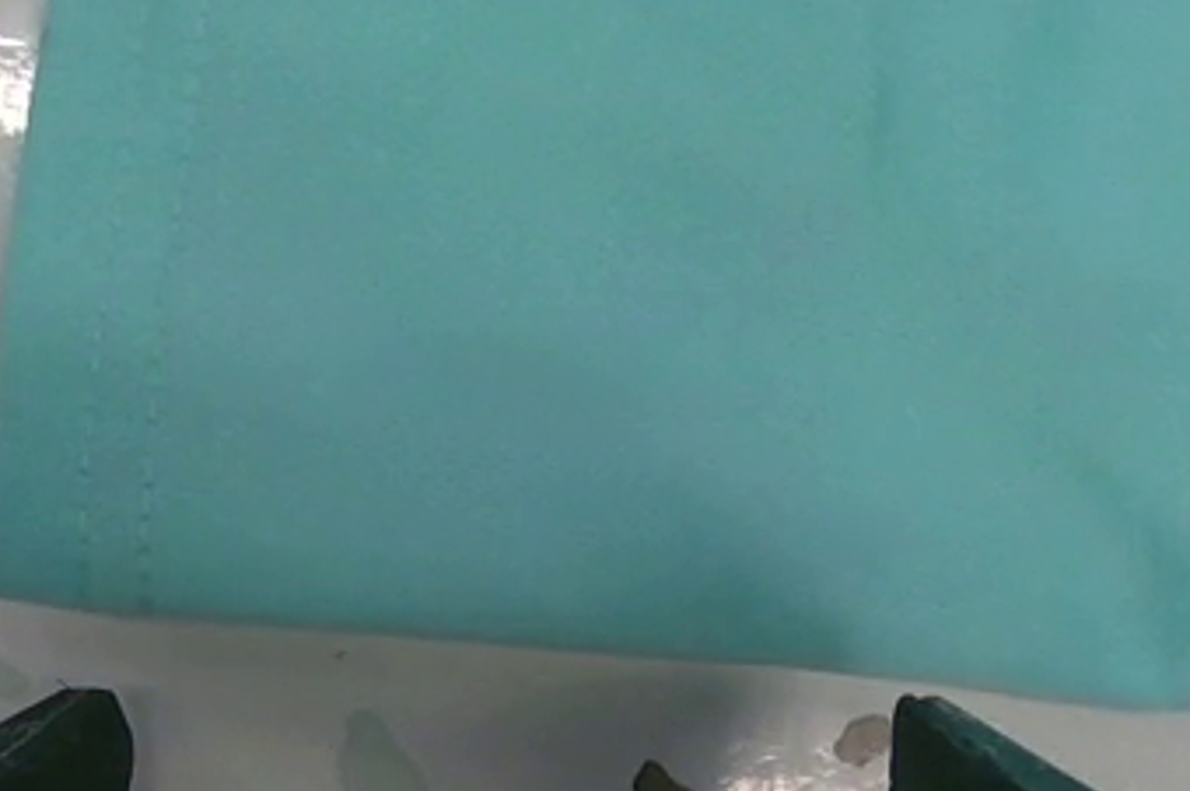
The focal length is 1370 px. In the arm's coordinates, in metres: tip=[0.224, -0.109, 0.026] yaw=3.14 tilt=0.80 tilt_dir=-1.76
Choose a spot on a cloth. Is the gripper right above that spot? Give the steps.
Cloth: at (964, 166)
Going straight down, the gripper lands at: (481, 701)
Gap right in the picture ≈ 0.060 m
Gap up in the picture ≈ 0.066 m
Picture right, in the arm's axes = (cos(yaw), sin(yaw)) = (cos(3.14), sin(3.14)) = (-1.000, 0.002)
Picture up, in the arm's axes = (-sin(yaw), cos(yaw)) = (-0.002, -1.000)
Move = gap right × picture right + gap up × picture up = 0.060 × (-1.000, 0.002) + 0.066 × (-0.002, -1.000) = (-0.060, -0.066) m
Target = tip + move = (0.224, -0.109) + (-0.060, -0.066) = (0.164, -0.175) m
Length of the move = √((-0.060)² + (-0.066)²) = 0.089 m
Lined up (within 0.02 m)? 0.089 ≥ 0.02, so no
